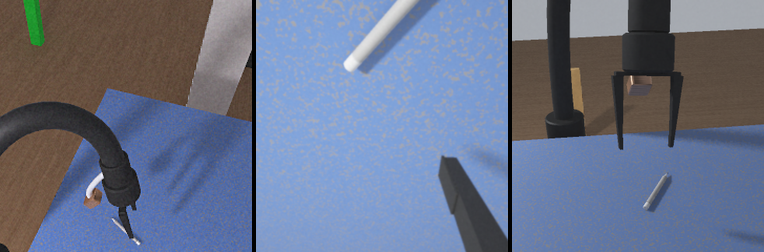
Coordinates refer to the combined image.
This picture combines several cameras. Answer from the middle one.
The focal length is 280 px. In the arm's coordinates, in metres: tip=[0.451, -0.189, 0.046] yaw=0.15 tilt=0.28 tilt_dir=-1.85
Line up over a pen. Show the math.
Pen: at (390, 20)
Going straight down, the gripper lands at: (363, 29)
Gap right in the image ~ 0.016 m
Gap up in the image ~ 0.011 m
Image right, in the arm's axes = (cos(yaw), sin(yaw)) = (cos(0.15), sin(0.15)) = (0.989, 0.149)
Image up, in the arm's axes = (-sin(yaw), cos(yaw)) = (-0.149, 0.989)
Move = gap right * image right + gap up * image up = 0.016 * (0.989, 0.149) + 0.011 * (-0.149, 0.989) = (0.014, 0.013) m
Target = tip + move = (0.451, -0.189) + (0.014, 0.013) = (0.465, -0.176) m
Distance to move = sqrt(0.014**2 + 0.013**2) = 0.019 m
Lined up to begin with (within 0.02 m)? 0.019 < 0.02, so yes
